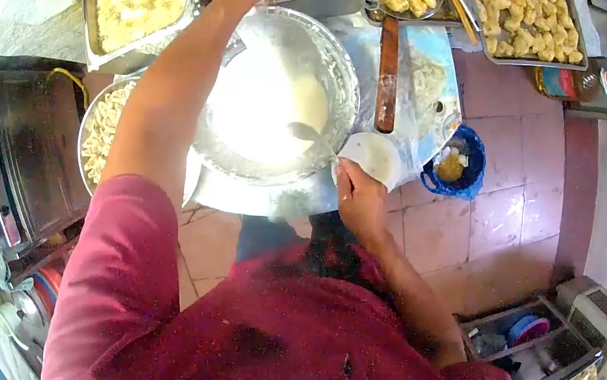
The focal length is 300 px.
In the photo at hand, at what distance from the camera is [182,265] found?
4.843ft

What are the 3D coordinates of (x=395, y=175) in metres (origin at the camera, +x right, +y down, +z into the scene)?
(0.228, -0.038, 0.710)

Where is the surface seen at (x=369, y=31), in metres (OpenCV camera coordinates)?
(0.160, -0.378, 0.620)

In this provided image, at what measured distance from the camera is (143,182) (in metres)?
0.20

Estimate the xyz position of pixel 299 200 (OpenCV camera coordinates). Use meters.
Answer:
(-0.010, 0.026, 0.738)

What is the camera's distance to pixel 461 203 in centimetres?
143.4

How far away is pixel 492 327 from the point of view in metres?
1.30

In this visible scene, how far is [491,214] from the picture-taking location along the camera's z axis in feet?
4.74

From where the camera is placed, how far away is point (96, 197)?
19.0 centimetres

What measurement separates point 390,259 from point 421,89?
1.493ft

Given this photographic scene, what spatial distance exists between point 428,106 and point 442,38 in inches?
7.56

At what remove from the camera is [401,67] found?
0.65 meters

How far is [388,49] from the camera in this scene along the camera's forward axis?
510 mm

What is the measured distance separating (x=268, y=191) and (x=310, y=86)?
0.902ft

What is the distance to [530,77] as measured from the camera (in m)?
1.15

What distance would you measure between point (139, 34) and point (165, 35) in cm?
8.4

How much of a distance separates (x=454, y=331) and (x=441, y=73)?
53.20 inches
